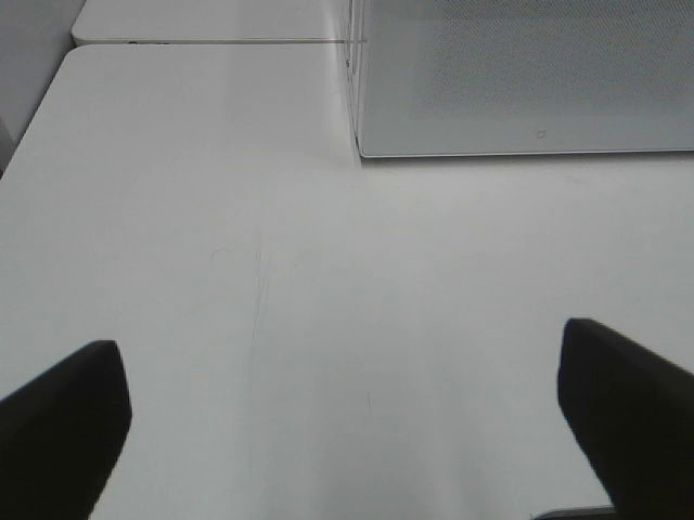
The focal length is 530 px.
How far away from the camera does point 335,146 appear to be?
0.57 meters

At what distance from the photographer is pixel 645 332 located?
0.42m

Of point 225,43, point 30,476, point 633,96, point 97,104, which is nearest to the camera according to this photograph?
point 30,476

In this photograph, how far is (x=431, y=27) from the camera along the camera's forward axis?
438 millimetres

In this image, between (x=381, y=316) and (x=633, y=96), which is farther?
(x=633, y=96)

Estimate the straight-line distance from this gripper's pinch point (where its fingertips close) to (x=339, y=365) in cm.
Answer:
28.2

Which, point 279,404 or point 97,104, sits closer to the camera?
point 279,404

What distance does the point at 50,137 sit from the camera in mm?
565

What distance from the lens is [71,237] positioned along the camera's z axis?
0.47m

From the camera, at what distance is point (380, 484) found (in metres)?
0.34

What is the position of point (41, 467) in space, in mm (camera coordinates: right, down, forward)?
(-50, 38, 89)

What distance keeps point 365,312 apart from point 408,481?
130mm

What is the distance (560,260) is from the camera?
0.47 metres

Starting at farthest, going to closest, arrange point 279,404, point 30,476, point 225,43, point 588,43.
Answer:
point 225,43, point 588,43, point 279,404, point 30,476

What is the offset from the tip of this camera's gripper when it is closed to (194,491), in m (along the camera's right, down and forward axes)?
(-0.093, 0.127, 0.215)

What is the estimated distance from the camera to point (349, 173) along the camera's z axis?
53.8 cm

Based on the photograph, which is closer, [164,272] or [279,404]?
[279,404]

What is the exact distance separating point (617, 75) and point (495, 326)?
0.26 meters

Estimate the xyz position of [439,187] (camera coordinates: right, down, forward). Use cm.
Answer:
(9.3, -4.8, 52.6)

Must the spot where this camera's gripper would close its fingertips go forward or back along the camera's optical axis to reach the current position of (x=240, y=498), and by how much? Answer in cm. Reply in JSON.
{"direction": "forward", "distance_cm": 21.3}

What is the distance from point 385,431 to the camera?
36.4cm

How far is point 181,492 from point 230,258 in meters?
0.19

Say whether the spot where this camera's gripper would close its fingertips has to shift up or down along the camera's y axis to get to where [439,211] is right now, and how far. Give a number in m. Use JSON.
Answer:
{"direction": "up", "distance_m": 0.055}

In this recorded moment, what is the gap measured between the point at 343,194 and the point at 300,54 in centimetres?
26.1

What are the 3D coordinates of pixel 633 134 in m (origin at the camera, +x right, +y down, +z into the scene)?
(0.288, -0.101, 0.538)

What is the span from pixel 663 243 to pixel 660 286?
0.173ft

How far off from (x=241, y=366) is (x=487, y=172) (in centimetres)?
31.0
